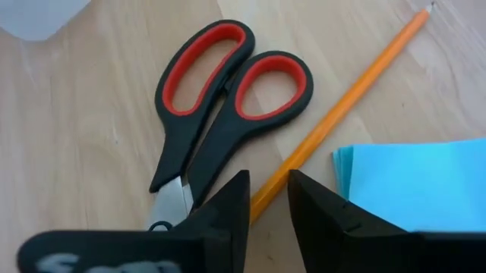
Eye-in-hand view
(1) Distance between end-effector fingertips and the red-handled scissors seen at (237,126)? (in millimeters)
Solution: about 28 mm
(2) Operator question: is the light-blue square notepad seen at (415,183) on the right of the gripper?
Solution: yep
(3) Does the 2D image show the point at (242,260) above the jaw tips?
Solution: nope
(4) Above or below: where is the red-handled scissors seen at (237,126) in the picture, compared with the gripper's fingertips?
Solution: above
